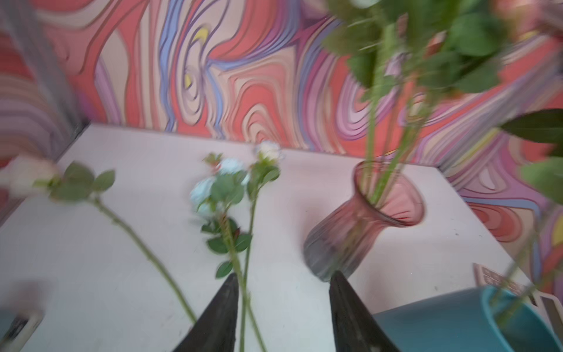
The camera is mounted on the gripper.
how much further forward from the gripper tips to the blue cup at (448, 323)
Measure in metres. Approx. 0.052 m.
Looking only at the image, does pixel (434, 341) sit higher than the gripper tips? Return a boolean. False.
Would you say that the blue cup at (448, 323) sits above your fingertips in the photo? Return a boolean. False.
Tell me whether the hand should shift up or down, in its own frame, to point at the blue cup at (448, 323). The gripper should go down.
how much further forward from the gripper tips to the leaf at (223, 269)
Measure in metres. Approx. 0.173 m.
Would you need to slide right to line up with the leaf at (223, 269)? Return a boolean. False
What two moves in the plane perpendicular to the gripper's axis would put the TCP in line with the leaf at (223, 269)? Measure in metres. Go 0.103 m to the left and 0.208 m down.
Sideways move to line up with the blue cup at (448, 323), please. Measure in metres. Approximately 0.170 m to the right.
